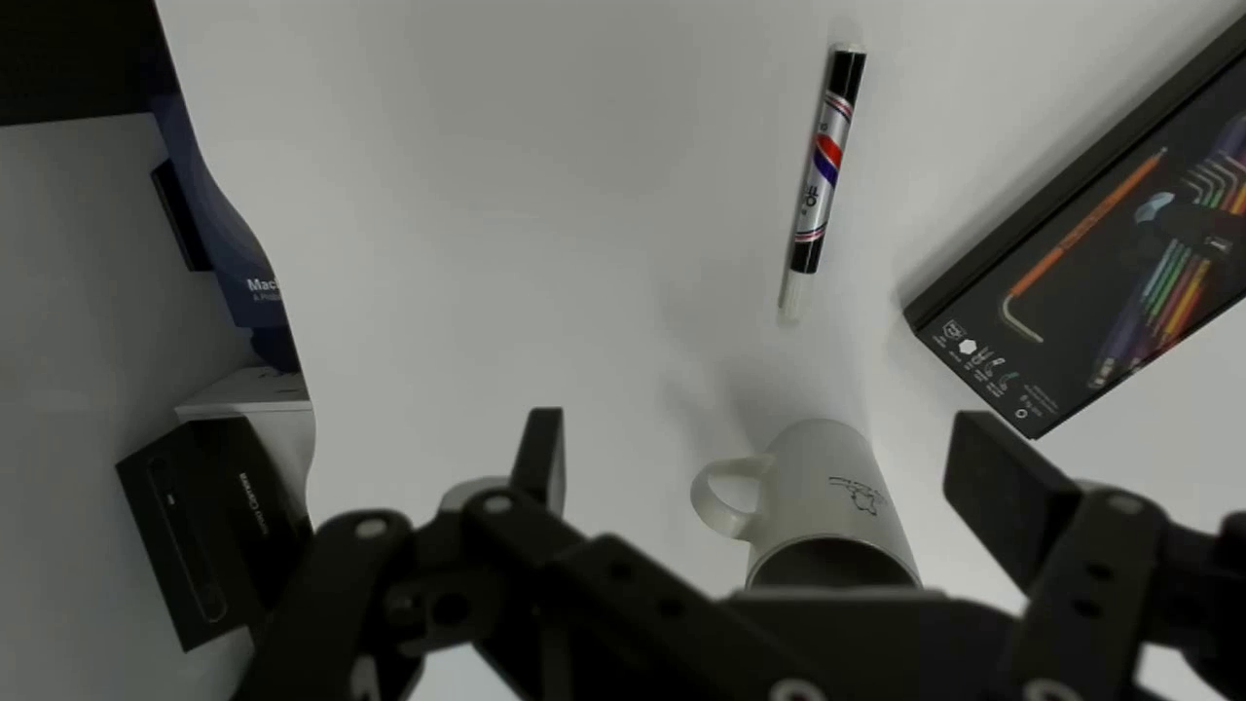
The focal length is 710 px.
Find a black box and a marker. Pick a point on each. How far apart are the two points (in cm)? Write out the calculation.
Black box: pixel (1105, 271), depth ≈ 34.5 cm
Marker: pixel (845, 69), depth ≈ 35.2 cm
Difference across the image ≈ 15.9 cm
Depth difference = 35.2 − 34.5 = 0.7 cm
Distance = √(difference across the image² + depth difference²) = √(15.9² + 0.7²) = 15.9 cm
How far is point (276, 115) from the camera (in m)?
0.435
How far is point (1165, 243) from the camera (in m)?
0.336
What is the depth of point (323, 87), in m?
0.422
